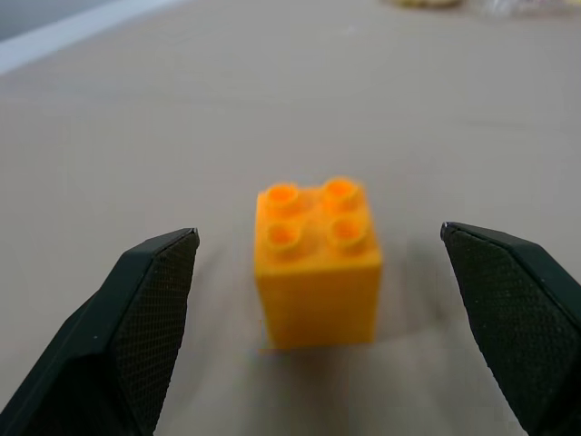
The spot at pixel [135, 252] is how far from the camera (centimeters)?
7.6 centimeters
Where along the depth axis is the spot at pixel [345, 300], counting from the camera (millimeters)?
88 millimeters
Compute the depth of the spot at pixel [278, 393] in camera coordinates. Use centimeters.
9.2 centimeters
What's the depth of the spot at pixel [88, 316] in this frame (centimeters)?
6.0 centimeters
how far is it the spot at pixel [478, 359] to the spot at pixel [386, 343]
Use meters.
0.024 meters
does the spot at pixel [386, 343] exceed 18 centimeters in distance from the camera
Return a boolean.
false
